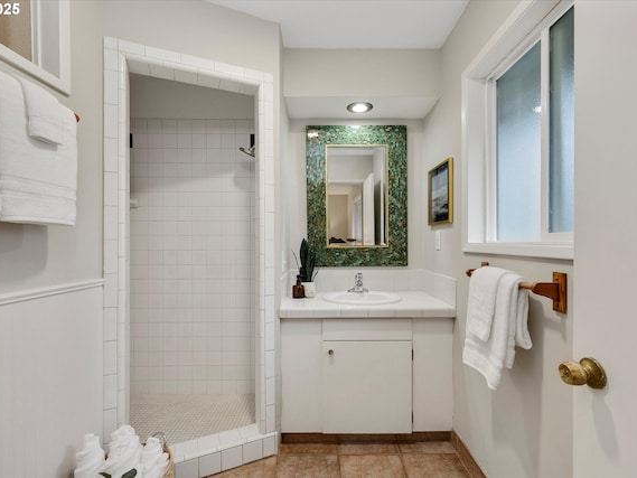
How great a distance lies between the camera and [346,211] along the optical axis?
7.95ft

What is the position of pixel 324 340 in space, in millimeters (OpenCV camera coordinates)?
(35, 588, 1841)

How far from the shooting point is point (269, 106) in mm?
1771

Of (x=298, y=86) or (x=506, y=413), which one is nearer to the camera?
(x=506, y=413)

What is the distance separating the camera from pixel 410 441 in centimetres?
187

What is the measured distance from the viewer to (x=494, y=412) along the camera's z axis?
1.42 m

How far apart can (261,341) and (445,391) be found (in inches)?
43.9

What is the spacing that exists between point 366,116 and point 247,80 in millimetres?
977

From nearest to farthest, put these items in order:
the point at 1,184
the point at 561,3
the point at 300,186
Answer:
the point at 1,184, the point at 561,3, the point at 300,186

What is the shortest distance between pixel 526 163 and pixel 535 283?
0.60 m

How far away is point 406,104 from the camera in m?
2.14

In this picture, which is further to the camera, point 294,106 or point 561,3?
point 294,106

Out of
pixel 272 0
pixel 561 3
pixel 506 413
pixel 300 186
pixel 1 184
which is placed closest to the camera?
pixel 1 184

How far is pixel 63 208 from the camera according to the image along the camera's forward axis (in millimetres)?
1091

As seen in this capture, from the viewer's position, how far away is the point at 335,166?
243 cm

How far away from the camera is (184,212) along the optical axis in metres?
2.36

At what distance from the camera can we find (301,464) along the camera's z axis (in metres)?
1.71

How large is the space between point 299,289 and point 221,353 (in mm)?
800

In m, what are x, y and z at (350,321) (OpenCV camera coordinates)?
(0.19, 0.48, 1.84)

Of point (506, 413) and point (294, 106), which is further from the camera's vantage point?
point (294, 106)

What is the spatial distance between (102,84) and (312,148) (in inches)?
52.1

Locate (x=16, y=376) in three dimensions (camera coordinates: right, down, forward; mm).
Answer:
(-960, 438, 1042)

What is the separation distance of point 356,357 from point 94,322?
1303 millimetres
